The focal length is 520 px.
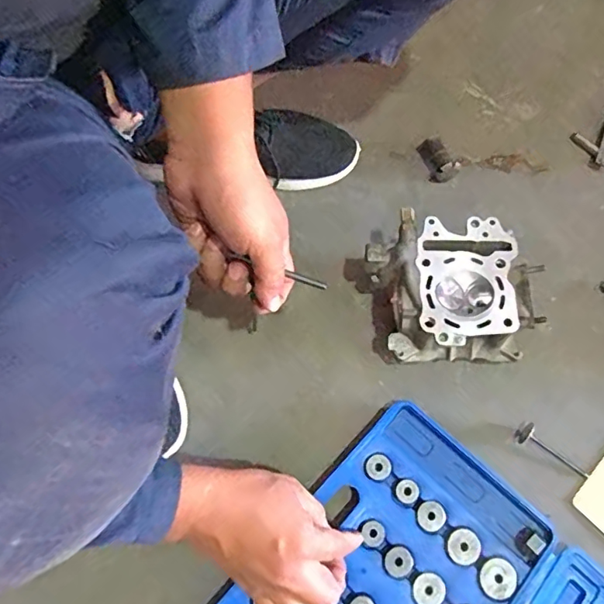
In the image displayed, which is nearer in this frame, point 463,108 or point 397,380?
point 397,380

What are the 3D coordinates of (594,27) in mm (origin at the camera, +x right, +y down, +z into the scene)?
(457, -429, 753)

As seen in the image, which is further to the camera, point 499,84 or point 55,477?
point 499,84

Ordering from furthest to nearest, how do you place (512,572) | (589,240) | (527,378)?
(589,240), (527,378), (512,572)

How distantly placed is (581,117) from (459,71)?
0.181m

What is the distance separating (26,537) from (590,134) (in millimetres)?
737

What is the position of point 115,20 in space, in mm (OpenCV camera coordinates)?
(-117, -184, 364)

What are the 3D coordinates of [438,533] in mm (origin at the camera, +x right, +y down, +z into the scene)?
(129, 215, 473)

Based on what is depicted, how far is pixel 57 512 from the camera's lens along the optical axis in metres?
0.166

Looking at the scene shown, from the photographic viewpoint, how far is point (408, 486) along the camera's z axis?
0.493 metres

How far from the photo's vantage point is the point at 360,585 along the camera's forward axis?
463 millimetres

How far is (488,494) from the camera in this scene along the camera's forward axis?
480 millimetres

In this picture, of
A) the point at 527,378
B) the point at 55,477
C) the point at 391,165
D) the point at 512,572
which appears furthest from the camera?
the point at 391,165

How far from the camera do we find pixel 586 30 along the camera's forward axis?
0.754 m

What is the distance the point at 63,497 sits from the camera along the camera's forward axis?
0.166 m

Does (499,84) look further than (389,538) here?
Yes

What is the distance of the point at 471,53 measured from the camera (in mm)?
726

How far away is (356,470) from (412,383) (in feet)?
0.366

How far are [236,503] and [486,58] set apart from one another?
2.211 ft

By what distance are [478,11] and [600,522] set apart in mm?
709

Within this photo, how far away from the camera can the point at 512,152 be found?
2.153 ft

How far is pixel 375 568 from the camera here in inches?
18.36

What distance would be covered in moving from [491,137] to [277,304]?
0.433 meters
